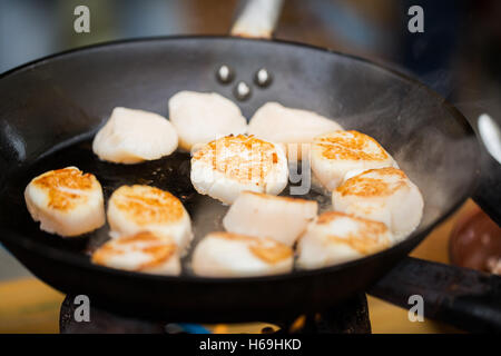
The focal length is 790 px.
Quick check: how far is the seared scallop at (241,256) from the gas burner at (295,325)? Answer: Straight line: 5.9 centimeters.
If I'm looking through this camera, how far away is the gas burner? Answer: 39.8 centimeters or so.
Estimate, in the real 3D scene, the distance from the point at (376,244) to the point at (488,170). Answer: 10.6 centimeters or so.
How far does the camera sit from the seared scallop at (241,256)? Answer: 36.3 centimeters from the camera.
